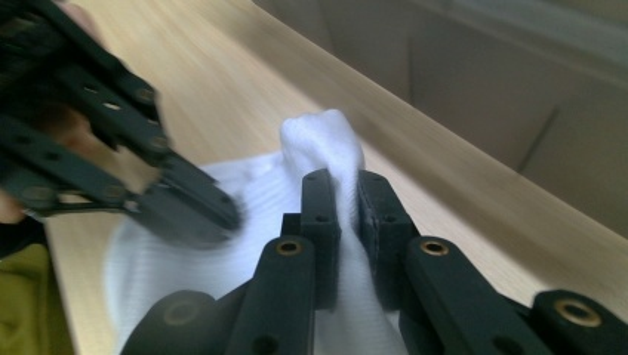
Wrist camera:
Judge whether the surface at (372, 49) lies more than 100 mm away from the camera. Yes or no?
yes
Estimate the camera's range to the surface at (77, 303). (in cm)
16.6 cm
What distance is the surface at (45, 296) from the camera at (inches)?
9.1 in
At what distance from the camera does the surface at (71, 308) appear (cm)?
16.6 cm
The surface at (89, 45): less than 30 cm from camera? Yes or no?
yes
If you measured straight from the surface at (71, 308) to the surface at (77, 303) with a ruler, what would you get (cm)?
0.4 cm
